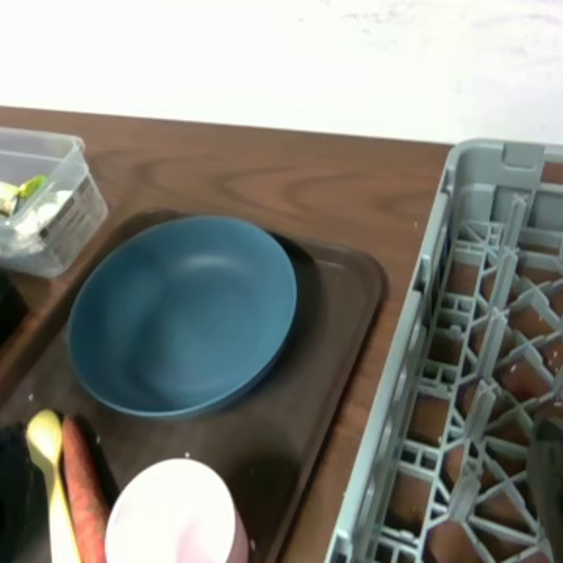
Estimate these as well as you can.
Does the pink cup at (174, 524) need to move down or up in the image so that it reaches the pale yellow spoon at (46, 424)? Up.
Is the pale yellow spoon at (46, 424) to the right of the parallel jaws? Nope.
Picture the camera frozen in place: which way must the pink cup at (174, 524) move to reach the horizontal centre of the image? Right.
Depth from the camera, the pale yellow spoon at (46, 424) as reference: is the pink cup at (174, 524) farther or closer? Closer.
